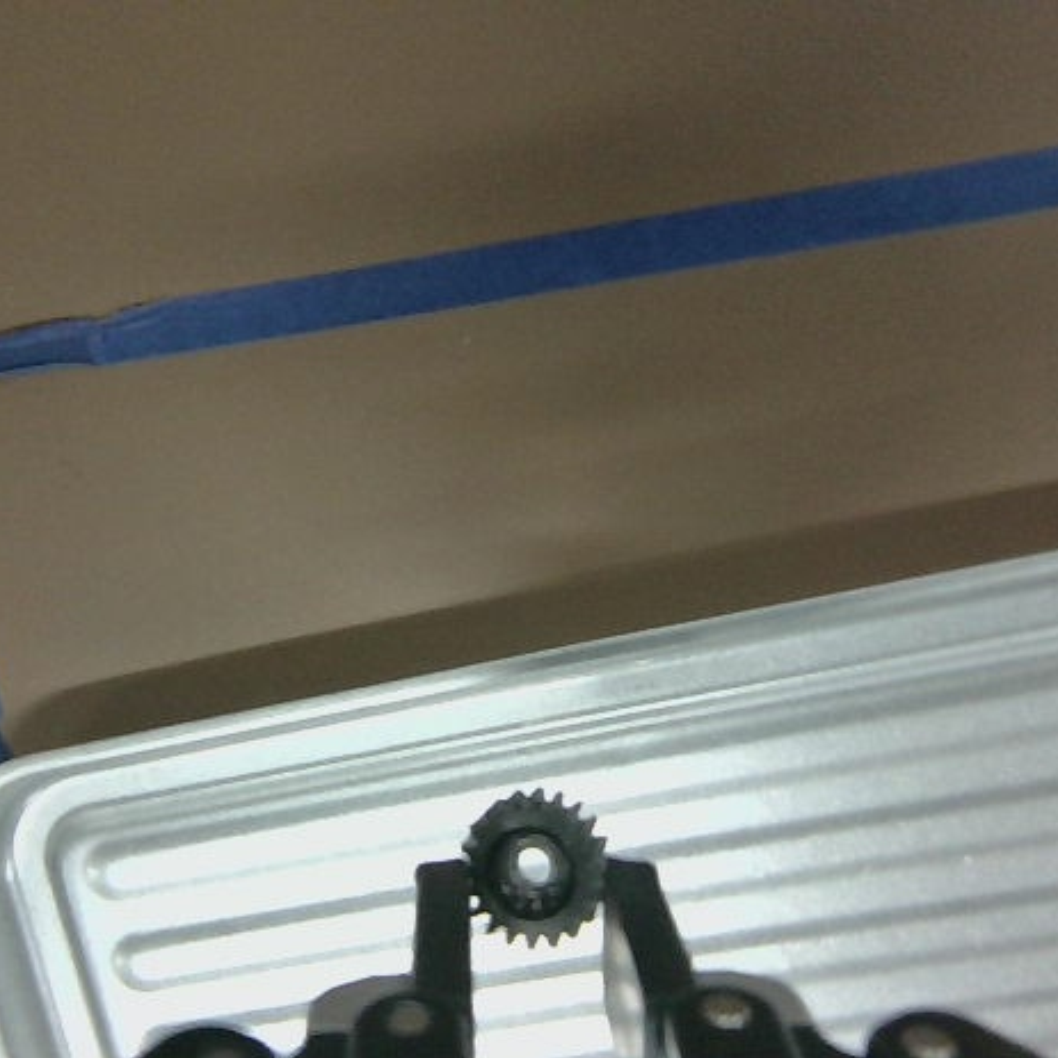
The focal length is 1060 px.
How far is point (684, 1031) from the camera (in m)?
0.110
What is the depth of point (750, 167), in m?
0.184
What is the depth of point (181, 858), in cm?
21.0
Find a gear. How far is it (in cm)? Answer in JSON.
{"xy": [535, 858], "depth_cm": 15.8}
